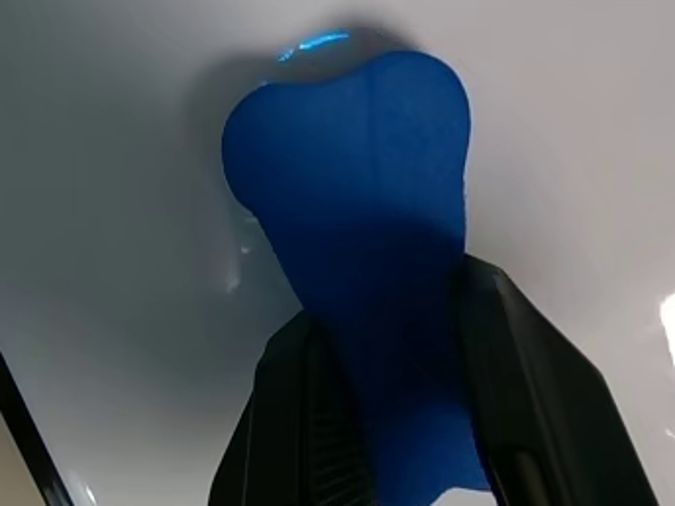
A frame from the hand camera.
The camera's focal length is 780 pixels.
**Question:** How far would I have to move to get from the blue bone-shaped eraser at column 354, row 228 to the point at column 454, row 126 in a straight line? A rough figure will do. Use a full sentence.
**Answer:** The vector from the blue bone-shaped eraser at column 354, row 228 to the point at column 454, row 126 has a length of 2 centimeters.

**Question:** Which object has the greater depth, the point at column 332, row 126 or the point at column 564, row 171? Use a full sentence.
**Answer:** Between the point at column 332, row 126 and the point at column 564, row 171, the object deeper in the scene is the point at column 564, row 171.

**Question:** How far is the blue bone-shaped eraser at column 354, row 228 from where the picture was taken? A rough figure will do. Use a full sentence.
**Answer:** The picture puts the blue bone-shaped eraser at column 354, row 228 at a depth of 13 centimeters.

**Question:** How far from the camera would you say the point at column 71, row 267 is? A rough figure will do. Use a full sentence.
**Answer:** In this image, the depth of the point at column 71, row 267 is roughly 15 centimeters.

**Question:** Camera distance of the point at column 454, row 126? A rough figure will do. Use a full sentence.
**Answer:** The point at column 454, row 126 is at a depth of 12 centimeters.

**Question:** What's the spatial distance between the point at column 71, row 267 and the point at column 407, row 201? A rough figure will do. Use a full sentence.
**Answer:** Taking depth into account, the point at column 71, row 267 and the point at column 407, row 201 are 7 centimeters apart.

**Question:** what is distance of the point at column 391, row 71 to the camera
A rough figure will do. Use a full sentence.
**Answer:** The camera sees the point at column 391, row 71 at a depth of 12 centimeters.

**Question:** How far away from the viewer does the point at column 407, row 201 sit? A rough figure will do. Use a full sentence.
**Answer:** The distance from the camera to the point at column 407, row 201 is 12 centimeters.

